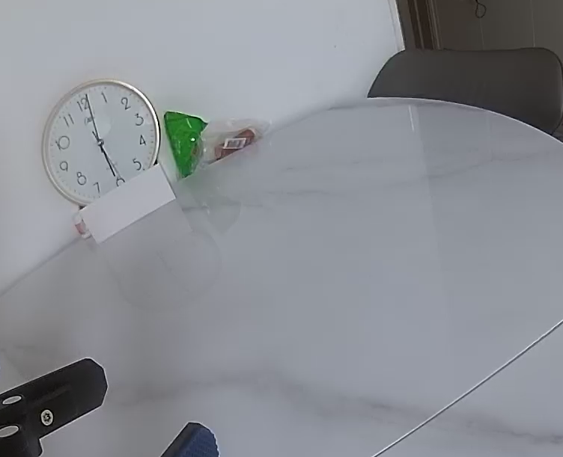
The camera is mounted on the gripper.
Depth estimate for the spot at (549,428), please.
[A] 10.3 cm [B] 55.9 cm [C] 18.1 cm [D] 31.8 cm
D
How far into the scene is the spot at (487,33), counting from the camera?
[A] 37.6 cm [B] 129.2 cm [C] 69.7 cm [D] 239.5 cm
D
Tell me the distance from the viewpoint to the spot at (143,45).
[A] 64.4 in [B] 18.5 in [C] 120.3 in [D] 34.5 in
D
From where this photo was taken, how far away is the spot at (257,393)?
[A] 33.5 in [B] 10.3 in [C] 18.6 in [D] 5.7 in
C
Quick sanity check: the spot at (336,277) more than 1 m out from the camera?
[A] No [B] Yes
A
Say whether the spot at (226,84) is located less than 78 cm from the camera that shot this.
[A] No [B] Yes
A
